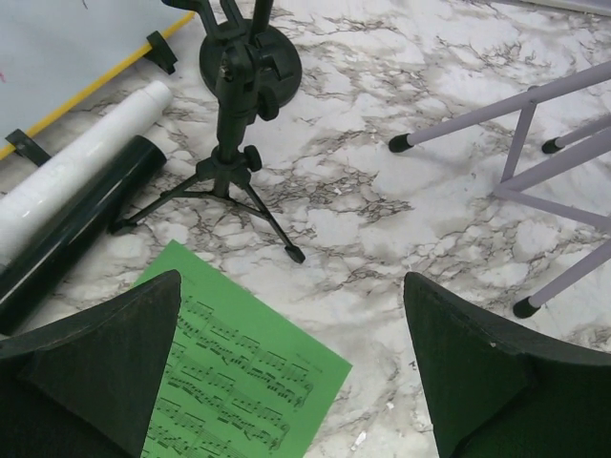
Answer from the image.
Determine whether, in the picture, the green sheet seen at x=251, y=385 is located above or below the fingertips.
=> below
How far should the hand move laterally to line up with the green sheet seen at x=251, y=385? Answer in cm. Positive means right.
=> -4.4
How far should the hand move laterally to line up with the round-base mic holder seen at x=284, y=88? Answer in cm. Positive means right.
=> -1.9
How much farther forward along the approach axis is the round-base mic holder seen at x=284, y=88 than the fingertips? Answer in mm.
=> 302
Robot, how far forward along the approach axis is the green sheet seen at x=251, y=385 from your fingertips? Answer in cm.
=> 2.8
